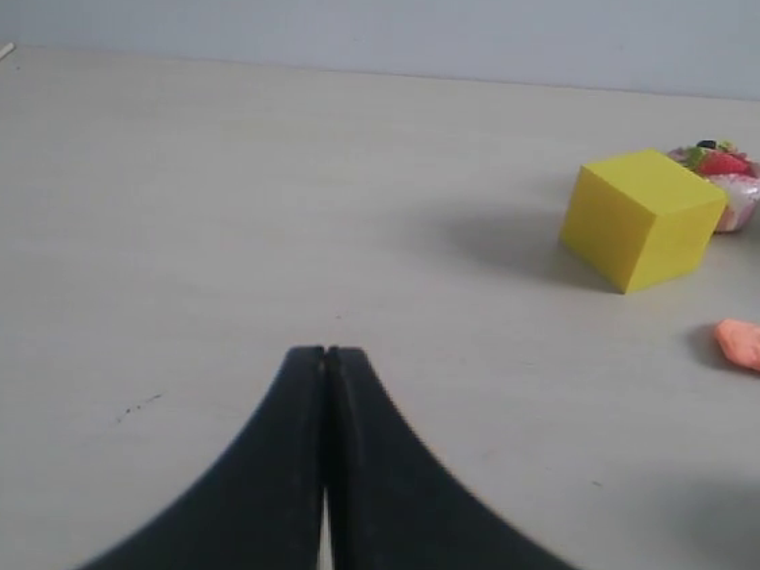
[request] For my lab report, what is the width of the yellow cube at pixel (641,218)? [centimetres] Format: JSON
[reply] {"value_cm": 8.7}
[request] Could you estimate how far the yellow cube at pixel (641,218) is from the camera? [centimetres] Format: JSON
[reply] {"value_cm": 37.7}
